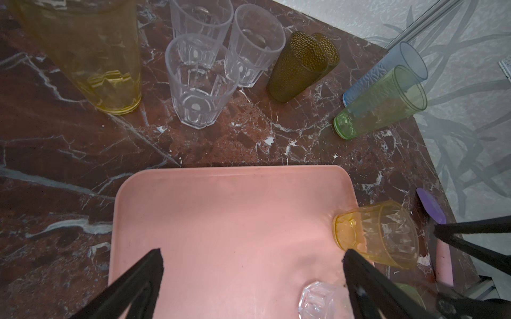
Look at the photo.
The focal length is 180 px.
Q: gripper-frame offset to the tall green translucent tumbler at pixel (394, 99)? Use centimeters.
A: It's 23.3 centimeters to the right, 3.8 centimeters up and 23.9 centimeters forward in the gripper's frame.
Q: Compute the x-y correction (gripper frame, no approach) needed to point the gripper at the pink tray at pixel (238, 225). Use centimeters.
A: Aligning the claw with the pink tray at pixel (238, 225) in the gripper frame takes 2.0 centimeters to the left and 10.5 centimeters down.
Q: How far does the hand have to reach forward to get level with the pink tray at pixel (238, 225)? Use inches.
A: About 5.0 inches along the axis.
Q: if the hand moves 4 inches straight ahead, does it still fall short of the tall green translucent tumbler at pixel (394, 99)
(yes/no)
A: Yes
